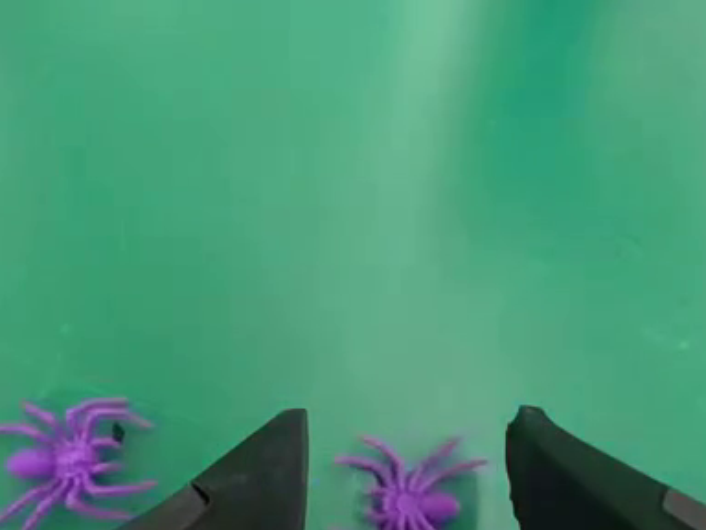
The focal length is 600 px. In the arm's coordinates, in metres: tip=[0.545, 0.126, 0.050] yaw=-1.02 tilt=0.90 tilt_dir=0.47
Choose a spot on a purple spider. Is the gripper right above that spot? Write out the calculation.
Purple spider: pixel (407, 505)
Spot straight below the gripper: (395, 470)
Error right in the picture ≈ 0.002 m
Error up in the picture ≈ -0.007 m
Picture right, in the arm's axes = (cos(yaw), sin(yaw)) = (cos(-1.02), sin(-1.02)) = (0.523, -0.852)
Picture up, in the arm's axes = (-sin(yaw), cos(yaw)) = (0.852, 0.523)
Move = error right × picture right + error up × picture up = 0.002 × (0.523, -0.852) + (-0.007) × (0.852, 0.523) = (-0.005, -0.005) m
Target = tip + move = (0.545, 0.126) + (-0.005, -0.005) = (0.540, 0.121) m
Distance to move = √((-0.005)² + (-0.005)²) = 0.007 m
Lined up (within 0.02 m)? 0.007 < 0.02, so yes
